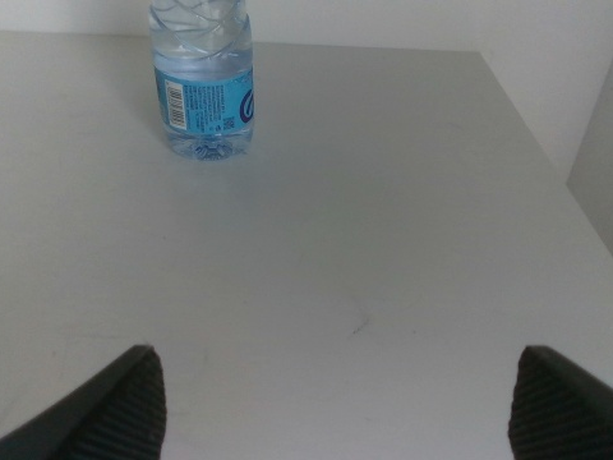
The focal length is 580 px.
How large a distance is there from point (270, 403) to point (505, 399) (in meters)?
0.11

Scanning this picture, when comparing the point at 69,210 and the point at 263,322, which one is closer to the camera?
the point at 263,322

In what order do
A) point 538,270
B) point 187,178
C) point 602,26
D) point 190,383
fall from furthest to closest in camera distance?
point 602,26 > point 187,178 > point 538,270 > point 190,383

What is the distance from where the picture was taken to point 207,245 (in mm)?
345

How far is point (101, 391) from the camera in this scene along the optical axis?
9.3 cm

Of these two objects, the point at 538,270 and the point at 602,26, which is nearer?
the point at 538,270

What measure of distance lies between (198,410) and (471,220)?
0.22 m

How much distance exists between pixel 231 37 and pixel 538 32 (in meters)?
0.38

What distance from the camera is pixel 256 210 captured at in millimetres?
378

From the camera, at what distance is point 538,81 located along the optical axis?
2.117 ft

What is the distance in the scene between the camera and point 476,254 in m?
0.35

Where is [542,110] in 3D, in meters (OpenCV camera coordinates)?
(0.271, -0.137, 0.668)

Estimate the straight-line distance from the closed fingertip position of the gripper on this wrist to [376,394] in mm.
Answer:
154

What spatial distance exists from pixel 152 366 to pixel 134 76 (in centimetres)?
47.5

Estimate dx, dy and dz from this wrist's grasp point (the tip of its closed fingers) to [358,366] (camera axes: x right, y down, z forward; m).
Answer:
(0.018, 0.033, 0.159)

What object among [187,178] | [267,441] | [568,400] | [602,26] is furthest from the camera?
[602,26]

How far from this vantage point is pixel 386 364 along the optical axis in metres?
0.28

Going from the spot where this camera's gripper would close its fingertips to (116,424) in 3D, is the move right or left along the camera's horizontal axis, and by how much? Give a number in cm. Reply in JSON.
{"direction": "left", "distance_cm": 3.7}

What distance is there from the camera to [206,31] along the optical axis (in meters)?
0.37

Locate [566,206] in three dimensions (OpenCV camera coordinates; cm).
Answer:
(17.9, -1.6, 40.1)

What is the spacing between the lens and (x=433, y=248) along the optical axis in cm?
35.6

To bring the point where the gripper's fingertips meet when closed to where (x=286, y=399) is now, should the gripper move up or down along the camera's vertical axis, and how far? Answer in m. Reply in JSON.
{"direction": "down", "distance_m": 0.044}

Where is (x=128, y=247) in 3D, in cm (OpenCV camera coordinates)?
(-10.5, 1.0, 34.0)

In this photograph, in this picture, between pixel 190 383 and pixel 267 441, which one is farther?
pixel 190 383

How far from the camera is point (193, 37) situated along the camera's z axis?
1.198 feet

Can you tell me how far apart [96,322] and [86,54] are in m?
0.37

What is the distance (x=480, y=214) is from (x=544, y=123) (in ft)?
1.16
